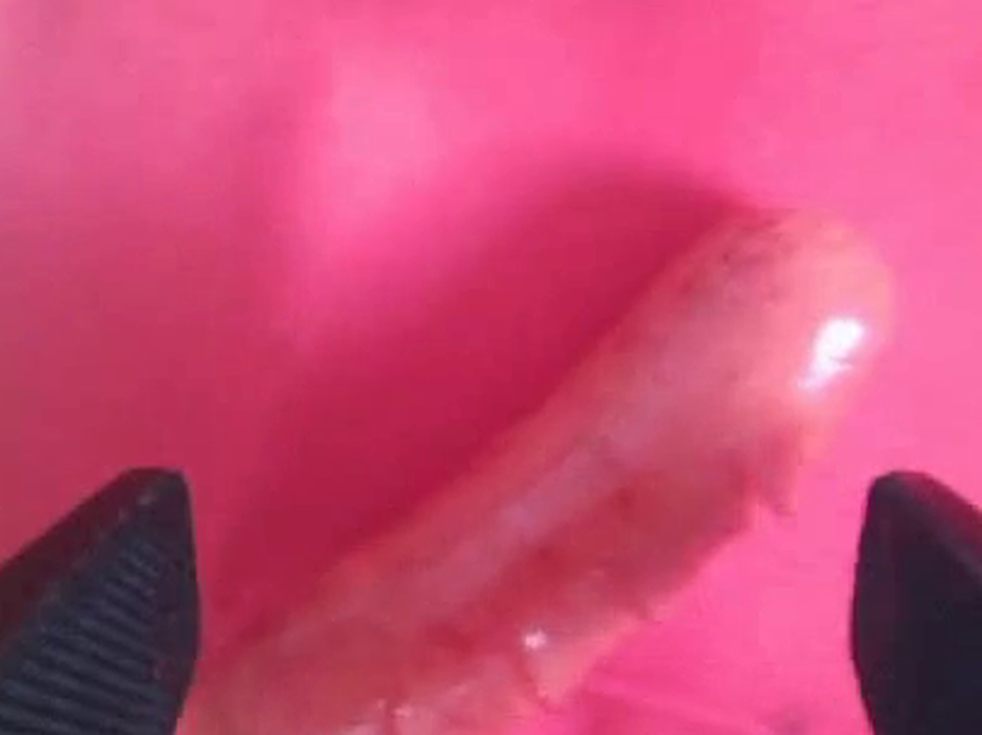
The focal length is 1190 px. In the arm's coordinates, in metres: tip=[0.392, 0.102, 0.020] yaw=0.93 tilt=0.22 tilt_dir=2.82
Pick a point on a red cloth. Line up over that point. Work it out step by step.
Red cloth: at (248, 66)
Where the gripper would land: (540, 519)
Error right in the picture ≈ -0.039 m
Error up in the picture ≈ 0.049 m
Picture right, in the arm's axes = (cos(yaw), sin(yaw)) = (cos(0.93), sin(0.93)) = (0.598, 0.802)
Picture up, in the arm's axes = (-sin(yaw), cos(yaw)) = (-0.802, 0.598)
Move = error right × picture right + error up × picture up = -0.039 × (0.598, 0.802) + 0.049 × (-0.802, 0.598) = (-0.063, -0.002) m
New position = tip + move = (0.392, 0.102) + (-0.063, -0.002) = (0.329, 0.100) m
Length of the move = √((-0.063)² + (-0.002)²) = 0.063 m
Lined up to begin with (within 0.02 m)? 0.063 ≥ 0.02, so no
